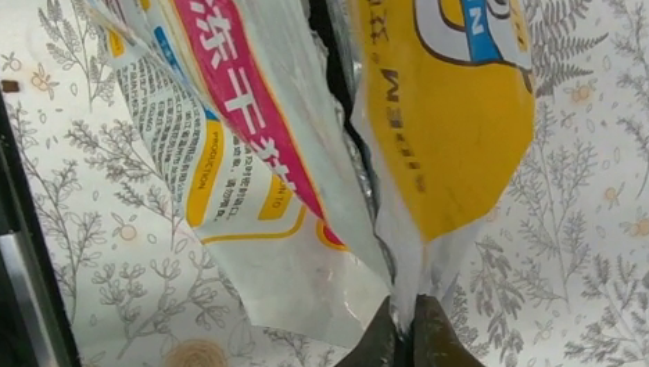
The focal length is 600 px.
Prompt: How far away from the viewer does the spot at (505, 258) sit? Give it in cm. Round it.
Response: 42 centimeters

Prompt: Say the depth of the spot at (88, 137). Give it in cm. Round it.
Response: 37 centimeters

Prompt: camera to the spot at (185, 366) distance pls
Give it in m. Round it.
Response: 0.39 meters

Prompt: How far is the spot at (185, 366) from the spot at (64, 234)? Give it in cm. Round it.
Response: 11 centimeters

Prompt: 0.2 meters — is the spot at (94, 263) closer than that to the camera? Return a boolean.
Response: False

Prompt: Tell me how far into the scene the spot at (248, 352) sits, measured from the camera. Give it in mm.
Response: 399 millimeters

